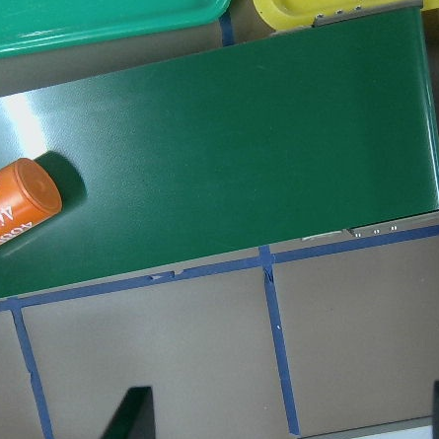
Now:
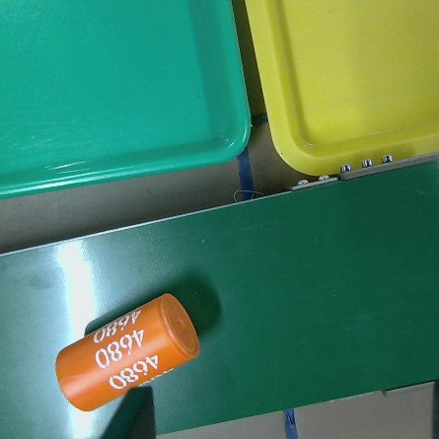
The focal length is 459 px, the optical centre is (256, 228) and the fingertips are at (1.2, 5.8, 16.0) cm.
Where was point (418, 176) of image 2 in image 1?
[387, 23]
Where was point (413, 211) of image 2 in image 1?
[381, 58]
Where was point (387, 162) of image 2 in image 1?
[358, 10]
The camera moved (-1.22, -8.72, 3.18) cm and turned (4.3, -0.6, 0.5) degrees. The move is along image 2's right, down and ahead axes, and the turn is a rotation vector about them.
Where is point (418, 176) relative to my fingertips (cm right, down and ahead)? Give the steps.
Match in image 1: (387, 23)
Lens distortion: small
Corrected for the turn = (387, 23) rotated by (-4.3, 0.6, -0.5) degrees = (387, 61)
Parallax in y = 61 − 176 = -115 px
Pixels from centre = 61 − 228 = -167 px
Depth = (focal length × move down − pixels from centre × move ahead) ÷ parallax = (459 × (-8.72) − (-167) × 3.18) ÷ (-115) = (-4002.48 − (-531.06)) ÷ (-115) = -3471.42 ÷ (-115) = 30.2 cm
Right of the camera = (x − centre x) × depth ÷ focal length = (418 − 256) × 30.2 ÷ 459 = 10.7 cm
Down from the camera = (y − centre y) × depth ÷ focal length = (176 − 228) × 30.2 ÷ 459 = -3.4 cm
Offset = (right, down, depth) − fingertips = (10.7, -3.4, 30.2) − (1.2, 5.8, 16.0) = (9.5, -9.2, 14.2) cm
Would the fingertips close on that exact spot? no
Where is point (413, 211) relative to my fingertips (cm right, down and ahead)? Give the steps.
Match in image 1: (381, 58)
Lens distortion: small
Corrected for the turn = (381, 58) rotated by (-4.3, 0.6, -0.5) degrees = (382, 95)
Parallax in y = 95 − 211 = -116 px
Pixels from centre = 95 − 228 = -133 px
Depth = (focal length × move down − pixels from centre × move ahead) ÷ parallax = (459 × (-8.72) − (-133) × 3.18) ÷ (-116) = (-4002.48 − (-422.94)) ÷ (-116) = -3579.54 ÷ (-116) = 30.9 cm
Right of the camera = (x − centre x) × depth ÷ focal length = (413 − 256) × 30.9 ÷ 459 = 10.6 cm
Down from the camera = (y − centre y) × depth ÷ focal length = (211 − 228) × 30.9 ÷ 459 = -1.1 cm
Offset = (right, down, depth) − fingertips = (10.6, -1.1, 30.9) − (1.2, 5.8, 16.0) = (9.4, -6.9, 14.9) cm
Would the fingertips close on that exact spot? no
